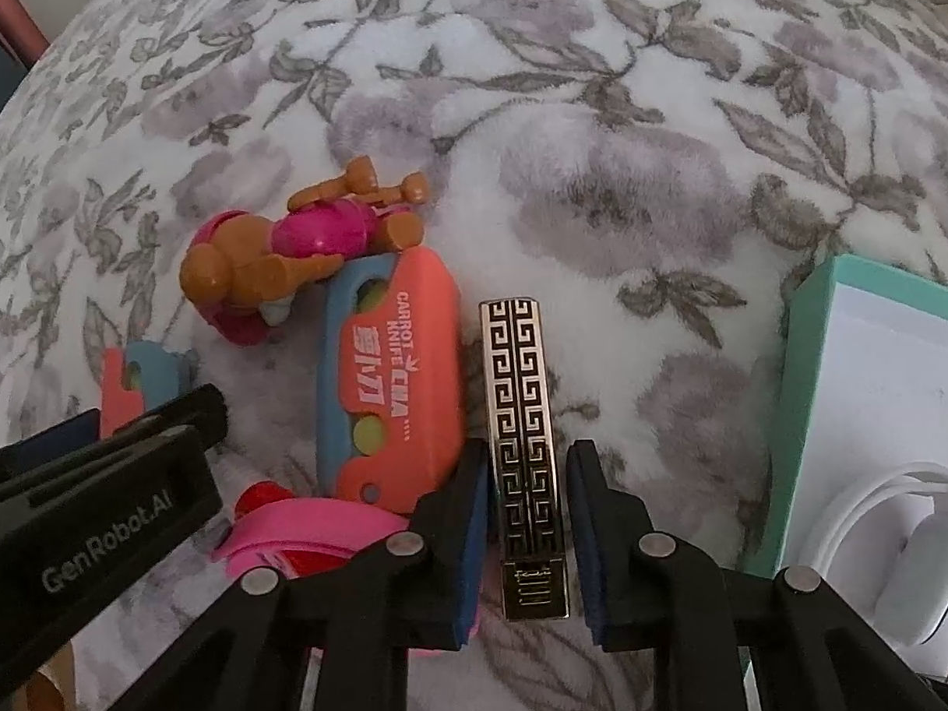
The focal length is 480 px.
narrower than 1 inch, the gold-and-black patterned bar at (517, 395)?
Yes.

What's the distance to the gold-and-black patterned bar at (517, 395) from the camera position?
It's about 4.6 inches away.

